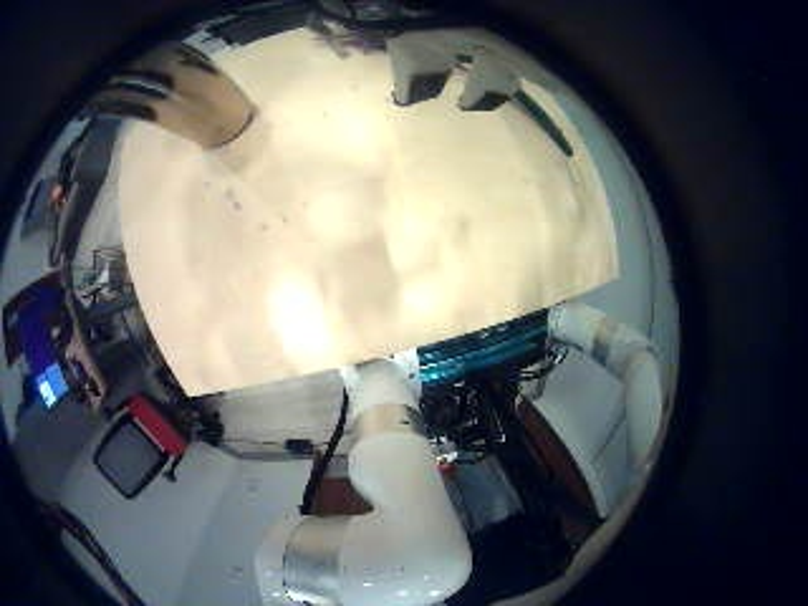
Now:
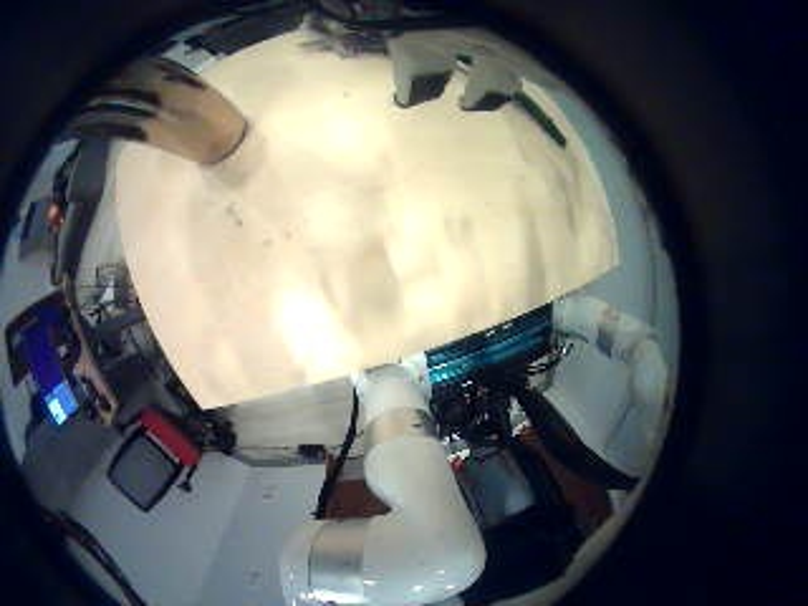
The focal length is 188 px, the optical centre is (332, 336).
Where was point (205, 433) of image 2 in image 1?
[192, 422]
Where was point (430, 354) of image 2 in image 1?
[423, 352]
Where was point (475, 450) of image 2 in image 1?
[463, 454]
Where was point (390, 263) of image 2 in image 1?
[386, 256]
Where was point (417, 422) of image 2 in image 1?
[405, 420]
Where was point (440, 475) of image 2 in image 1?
[426, 476]
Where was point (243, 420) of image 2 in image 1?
[231, 412]
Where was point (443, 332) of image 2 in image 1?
[437, 330]
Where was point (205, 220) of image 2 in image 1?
[204, 203]
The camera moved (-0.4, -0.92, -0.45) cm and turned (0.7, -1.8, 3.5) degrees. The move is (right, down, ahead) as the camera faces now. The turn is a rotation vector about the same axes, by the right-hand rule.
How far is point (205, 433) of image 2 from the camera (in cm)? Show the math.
Match in image 1: (192, 422)
Lens distortion: too large to triangulate
Estimated depth ≈ 124.5 cm
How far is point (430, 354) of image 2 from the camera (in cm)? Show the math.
Match in image 1: (423, 352)
Lens distortion: small
Without the rotation = (423, 352) rotated by (-0.7, 1.8, -3.5) degrees = (431, 349)
Shift in y = 349 - 354 = -5 px, too small to triangulate
Estimated depth ≈ 33.0 cm
